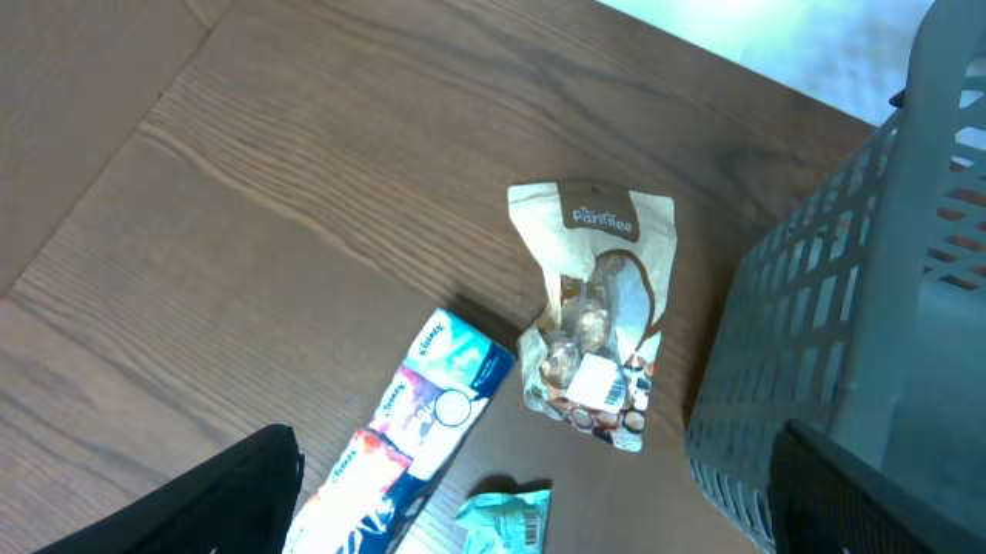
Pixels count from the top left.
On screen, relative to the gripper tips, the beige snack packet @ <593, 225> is higher.
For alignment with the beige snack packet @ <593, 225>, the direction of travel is right.
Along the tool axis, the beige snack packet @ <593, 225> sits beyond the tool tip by 31.8 cm.
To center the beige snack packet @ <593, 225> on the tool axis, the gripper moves 8.0 cm to the right and 7.1 cm down.
